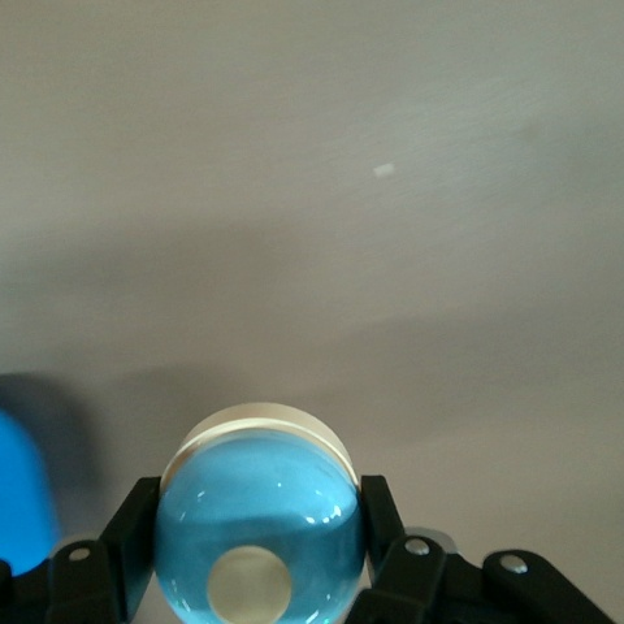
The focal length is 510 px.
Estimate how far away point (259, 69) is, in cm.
22.5
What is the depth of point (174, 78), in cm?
22.4
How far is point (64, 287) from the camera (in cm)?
23.9
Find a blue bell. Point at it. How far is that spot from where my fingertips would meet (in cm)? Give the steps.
Where the fingertips would meet: at (261, 497), depth ~ 16.4 cm
Blue bell: at (259, 501), depth ~ 12.4 cm
Forward = object depth - fingertip depth = 12.4 - 16.4 = -4.0 cm
Right of the fingertips ~ 0.2 cm
Down from the fingertips ~ -1.4 cm
Total distance = sqrt(forward**2 + right**2 + down**2) = sqrt((-4.0)**2 + 0.2**2 + (-1.4)**2) = 4.2 cm
